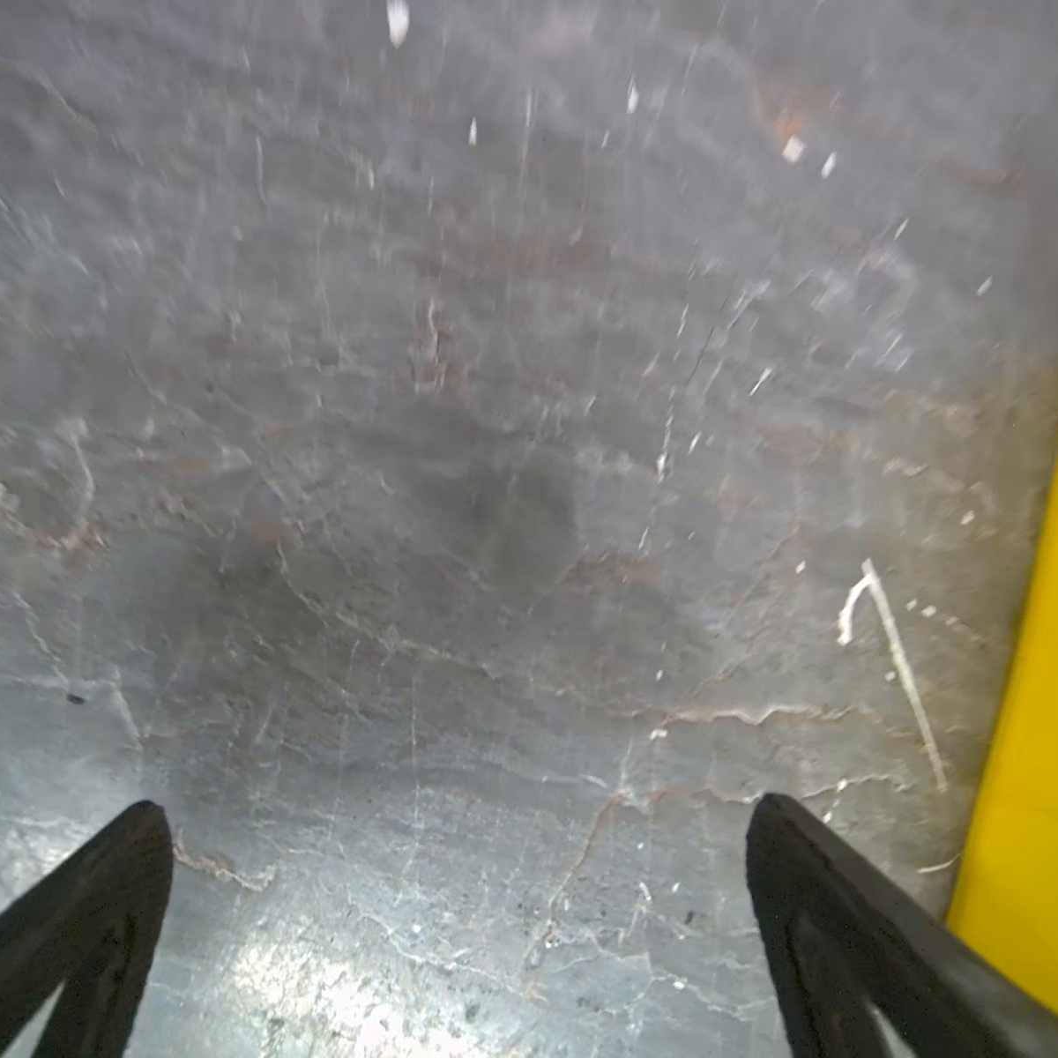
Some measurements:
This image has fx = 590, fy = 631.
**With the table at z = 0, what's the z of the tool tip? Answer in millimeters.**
52

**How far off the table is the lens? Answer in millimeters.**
148

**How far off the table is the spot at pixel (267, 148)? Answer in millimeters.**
0

